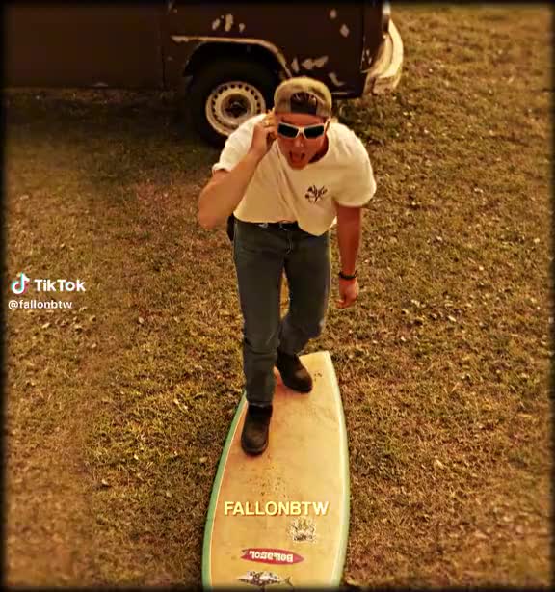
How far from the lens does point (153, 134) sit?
7660 millimetres

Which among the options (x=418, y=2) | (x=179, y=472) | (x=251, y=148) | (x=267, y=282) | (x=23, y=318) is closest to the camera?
(x=251, y=148)

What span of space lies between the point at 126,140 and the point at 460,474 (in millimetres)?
4935

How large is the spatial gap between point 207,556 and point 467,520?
5.52 ft

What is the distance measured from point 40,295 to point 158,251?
3.56ft

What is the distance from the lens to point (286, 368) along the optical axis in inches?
200

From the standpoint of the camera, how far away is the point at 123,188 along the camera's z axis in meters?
6.96

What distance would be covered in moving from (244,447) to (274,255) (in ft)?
4.78

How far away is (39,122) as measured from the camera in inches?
309

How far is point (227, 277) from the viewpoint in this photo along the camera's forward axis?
6.15 meters

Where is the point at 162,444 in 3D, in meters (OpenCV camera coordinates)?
(-0.81, 1.04, 4.92)

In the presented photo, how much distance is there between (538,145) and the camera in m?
7.78

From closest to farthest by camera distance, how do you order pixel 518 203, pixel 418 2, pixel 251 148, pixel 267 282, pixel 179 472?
pixel 251 148 → pixel 267 282 → pixel 179 472 → pixel 518 203 → pixel 418 2

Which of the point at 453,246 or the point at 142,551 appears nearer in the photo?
the point at 142,551

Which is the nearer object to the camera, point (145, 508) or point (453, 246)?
point (145, 508)

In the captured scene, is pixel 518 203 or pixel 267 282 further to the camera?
pixel 518 203

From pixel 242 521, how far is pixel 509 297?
311 cm

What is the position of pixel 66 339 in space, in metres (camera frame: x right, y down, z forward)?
(-1.70, 0.35, 5.64)

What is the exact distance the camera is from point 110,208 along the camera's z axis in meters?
6.75

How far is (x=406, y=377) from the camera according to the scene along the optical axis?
539 centimetres

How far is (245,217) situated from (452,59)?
251 inches

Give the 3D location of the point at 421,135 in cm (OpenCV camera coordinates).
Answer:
(159, -177, 775)

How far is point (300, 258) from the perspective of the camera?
4.04 meters
